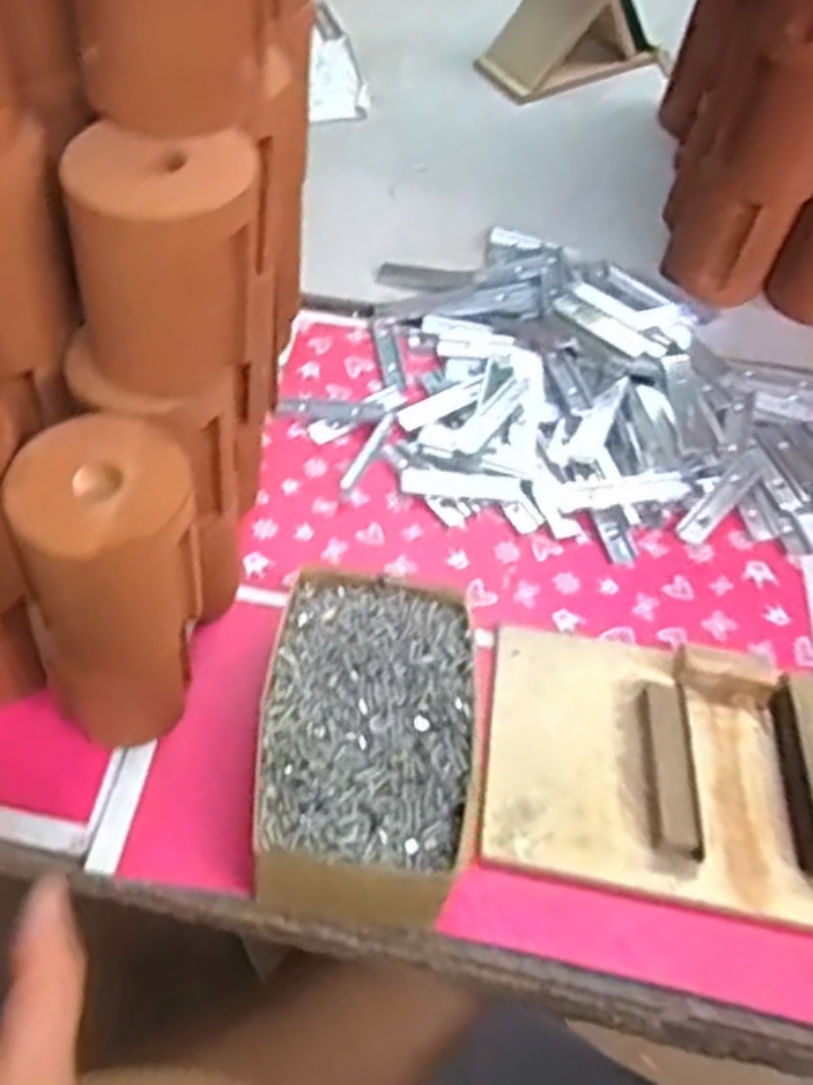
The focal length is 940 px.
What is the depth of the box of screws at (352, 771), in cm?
51.8
